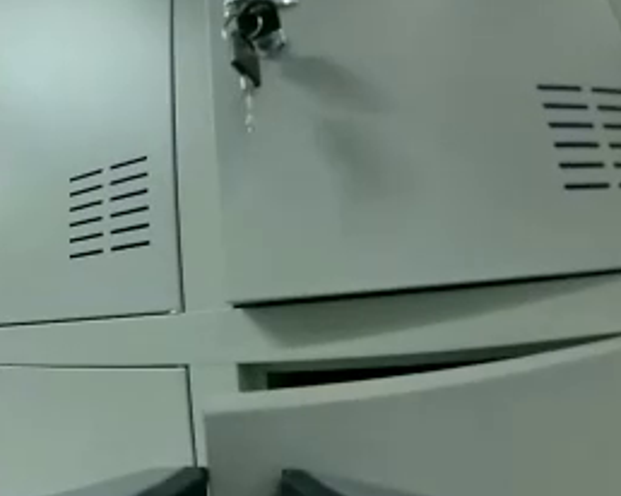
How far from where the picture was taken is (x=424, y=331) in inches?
7.10

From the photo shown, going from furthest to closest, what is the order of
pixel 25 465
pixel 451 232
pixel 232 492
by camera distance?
pixel 25 465
pixel 451 232
pixel 232 492

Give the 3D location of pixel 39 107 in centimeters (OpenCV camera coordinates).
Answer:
(-21.6, -12.3, 24.1)

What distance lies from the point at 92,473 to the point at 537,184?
0.32 metres

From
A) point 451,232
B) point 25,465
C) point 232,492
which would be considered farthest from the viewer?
point 25,465

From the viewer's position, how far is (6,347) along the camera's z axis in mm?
213

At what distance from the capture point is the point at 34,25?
26.0cm

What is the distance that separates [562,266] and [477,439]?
10.9 centimetres

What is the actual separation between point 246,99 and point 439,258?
0.425 ft

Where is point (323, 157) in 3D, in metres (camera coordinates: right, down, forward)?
(0.007, -0.045, 0.184)

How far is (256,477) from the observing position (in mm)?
95

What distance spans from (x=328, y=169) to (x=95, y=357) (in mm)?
185

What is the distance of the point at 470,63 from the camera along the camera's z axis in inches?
7.37

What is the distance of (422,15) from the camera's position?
7.58 inches

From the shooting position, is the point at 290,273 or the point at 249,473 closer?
the point at 249,473

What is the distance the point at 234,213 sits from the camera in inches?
7.27

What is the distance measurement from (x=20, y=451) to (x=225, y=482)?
0.24 metres

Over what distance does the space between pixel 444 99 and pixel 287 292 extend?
0.420 feet

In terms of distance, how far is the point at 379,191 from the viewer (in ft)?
0.59

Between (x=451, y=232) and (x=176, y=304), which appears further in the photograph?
(x=176, y=304)

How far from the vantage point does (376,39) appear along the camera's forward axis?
0.19 m

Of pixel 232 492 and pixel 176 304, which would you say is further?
pixel 176 304

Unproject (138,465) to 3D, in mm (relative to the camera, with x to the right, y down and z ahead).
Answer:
(-105, 137, 187)
